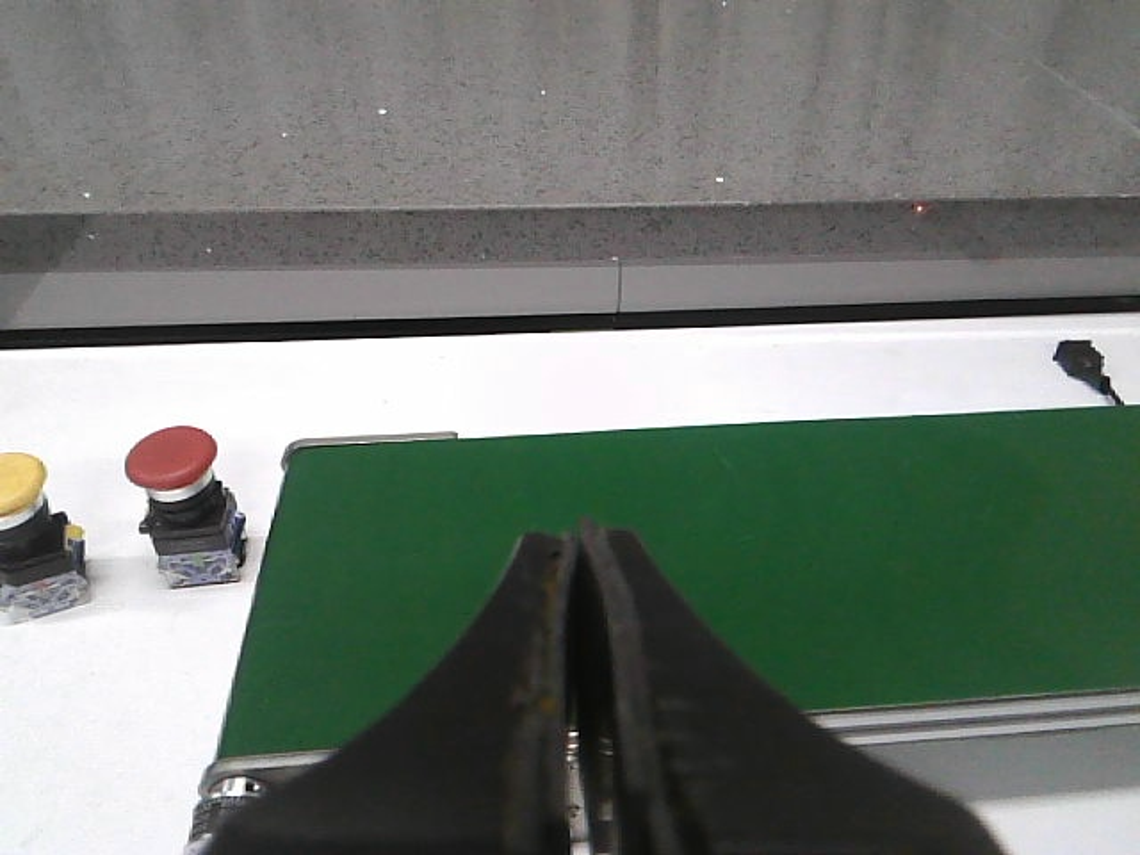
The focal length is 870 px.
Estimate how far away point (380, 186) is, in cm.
55.3
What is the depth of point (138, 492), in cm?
47.8
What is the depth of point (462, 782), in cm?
6.0
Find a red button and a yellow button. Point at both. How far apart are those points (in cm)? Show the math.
Red button: at (175, 460), depth ≈ 39.0 cm
Yellow button: at (20, 483), depth ≈ 37.9 cm
Difference in the image plane ≈ 6.2 cm
Depth difference = 39.0 - 37.9 = 1.1 cm
Straight-line distance = √(difference in the image plane² + depth difference²) = √(6.2² + 1.1²) = 6.3 cm
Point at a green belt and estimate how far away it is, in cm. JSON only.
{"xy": [802, 554], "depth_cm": 35.4}
